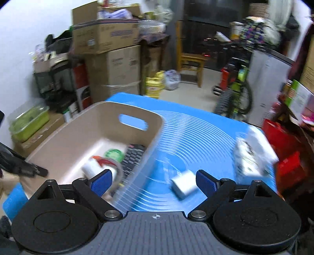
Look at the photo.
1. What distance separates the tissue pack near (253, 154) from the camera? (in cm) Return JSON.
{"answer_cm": 32.0}
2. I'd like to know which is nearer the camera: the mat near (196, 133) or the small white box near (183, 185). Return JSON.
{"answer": "small white box"}
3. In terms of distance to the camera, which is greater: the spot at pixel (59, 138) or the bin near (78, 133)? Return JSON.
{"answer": "bin near (78, 133)"}
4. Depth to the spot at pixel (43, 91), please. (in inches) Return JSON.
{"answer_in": 35.8}
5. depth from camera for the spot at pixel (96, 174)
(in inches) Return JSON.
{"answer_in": 10.4}
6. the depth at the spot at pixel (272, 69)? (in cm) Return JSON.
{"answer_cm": 89.7}
